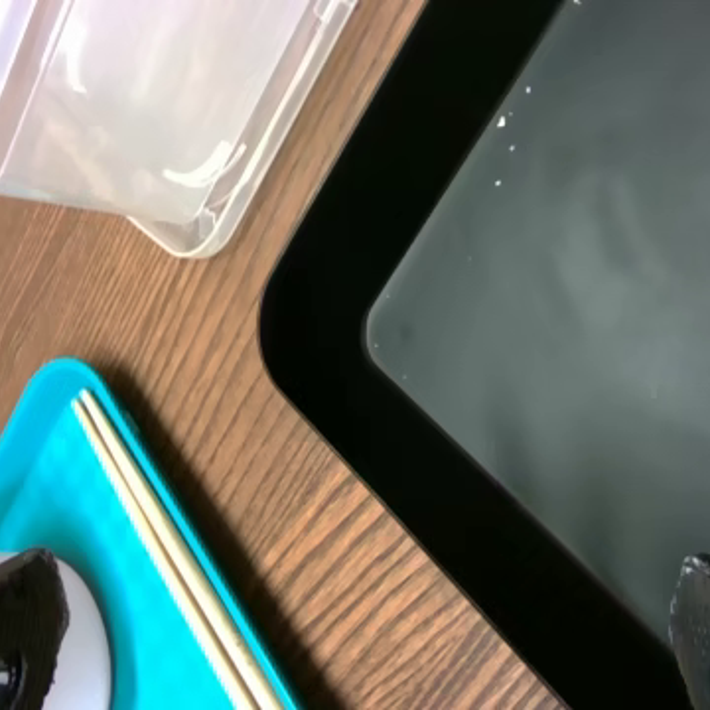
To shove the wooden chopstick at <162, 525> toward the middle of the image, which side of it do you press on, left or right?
Left.
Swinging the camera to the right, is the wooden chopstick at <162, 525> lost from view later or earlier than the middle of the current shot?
Earlier.
